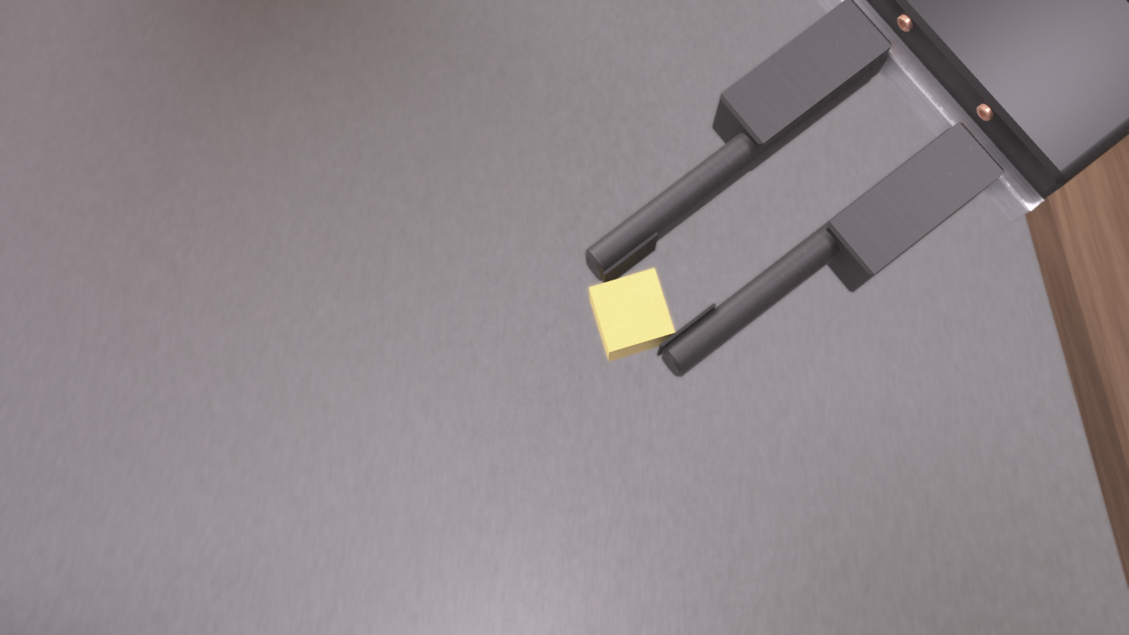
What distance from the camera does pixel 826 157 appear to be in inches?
64.59

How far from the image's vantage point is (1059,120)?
0.298 meters

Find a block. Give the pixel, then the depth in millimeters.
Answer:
(631, 314), 304 millimeters

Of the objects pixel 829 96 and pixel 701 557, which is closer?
pixel 829 96

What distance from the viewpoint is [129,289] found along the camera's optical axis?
1.576 meters

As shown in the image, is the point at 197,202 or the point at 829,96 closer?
the point at 829,96

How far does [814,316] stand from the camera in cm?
147.8

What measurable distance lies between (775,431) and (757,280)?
1.107m

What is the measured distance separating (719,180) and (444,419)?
1140 millimetres

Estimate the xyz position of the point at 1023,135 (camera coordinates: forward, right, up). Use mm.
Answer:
(298, 126, 50)

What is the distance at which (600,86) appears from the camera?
1.757 m

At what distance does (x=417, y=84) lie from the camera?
5.861 feet

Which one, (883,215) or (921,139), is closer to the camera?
(883,215)

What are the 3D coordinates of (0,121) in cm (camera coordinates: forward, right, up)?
(179.6, -93.1, 32.4)

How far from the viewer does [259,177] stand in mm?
1688

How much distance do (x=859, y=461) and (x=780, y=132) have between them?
1.108 m

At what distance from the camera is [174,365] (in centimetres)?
149.5
